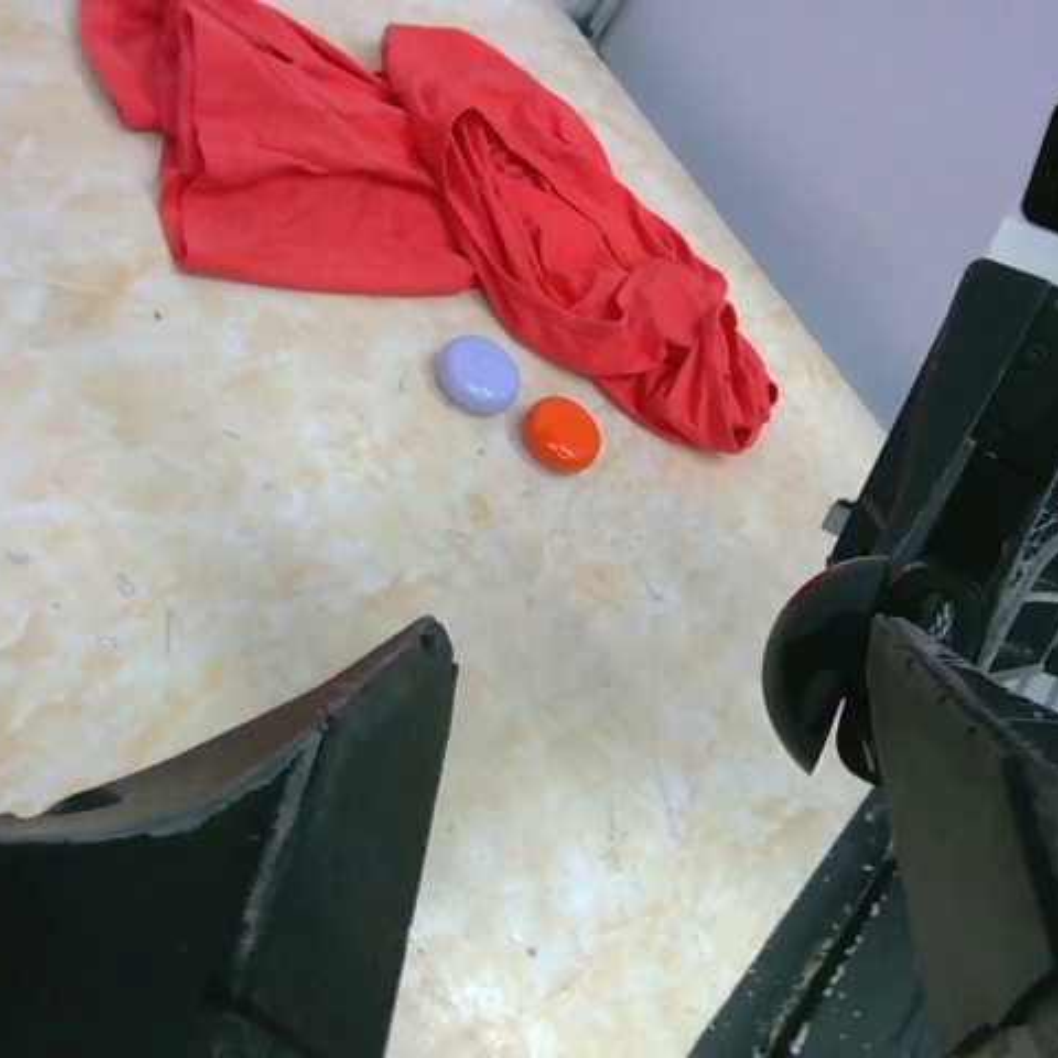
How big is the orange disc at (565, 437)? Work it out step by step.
Actual span ≈ 4.7 cm
Edges: (527, 418), (598, 453)
Span in pixels = √((598 - 527)² + (453 - 418)²) = 79 px
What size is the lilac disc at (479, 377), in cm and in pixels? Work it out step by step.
Actual span ≈ 4.8 cm
Edges: (447, 345), (508, 406)
Span in pixels = √((508 - 447)² + (406 - 345)²) = 86 px
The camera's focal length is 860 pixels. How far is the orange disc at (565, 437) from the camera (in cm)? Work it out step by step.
Depth = focal length × actual span / span in pixels = 860 × 4.7 / 79 = 51.2 cm
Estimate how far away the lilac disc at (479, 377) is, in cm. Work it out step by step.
Depth = focal length × actual span / span in pixels = 860 × 4.8 / 86 = 48.0 cm
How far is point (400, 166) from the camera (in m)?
0.521
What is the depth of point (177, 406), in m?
0.398
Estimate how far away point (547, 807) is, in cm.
41.1
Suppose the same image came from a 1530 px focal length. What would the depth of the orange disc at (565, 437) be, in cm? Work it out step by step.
Depth = focal length × actual span / span in pixels = 1530 × 4.7 / 79 = 91.0 cm
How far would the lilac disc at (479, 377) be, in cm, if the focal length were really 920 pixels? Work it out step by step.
Depth = focal length × actual span / span in pixels = 920 × 4.8 / 86 = 51.3 cm
